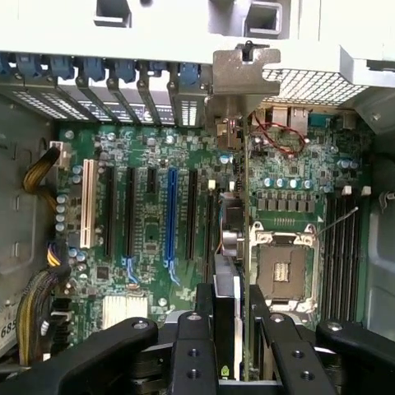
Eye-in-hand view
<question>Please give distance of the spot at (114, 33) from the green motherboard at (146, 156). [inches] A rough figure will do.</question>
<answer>Roughly 6 inches in a straight line.</answer>
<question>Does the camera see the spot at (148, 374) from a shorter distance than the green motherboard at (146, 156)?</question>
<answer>yes</answer>
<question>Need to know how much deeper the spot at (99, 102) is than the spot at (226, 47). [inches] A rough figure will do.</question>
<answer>Close to 3 inches.</answer>
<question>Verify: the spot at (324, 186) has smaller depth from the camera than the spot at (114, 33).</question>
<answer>no</answer>
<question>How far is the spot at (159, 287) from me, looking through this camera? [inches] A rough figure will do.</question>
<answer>Somewhere near 13 inches.</answer>
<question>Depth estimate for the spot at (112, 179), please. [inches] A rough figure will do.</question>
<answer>The spot at (112, 179) sits about 13 inches away.</answer>
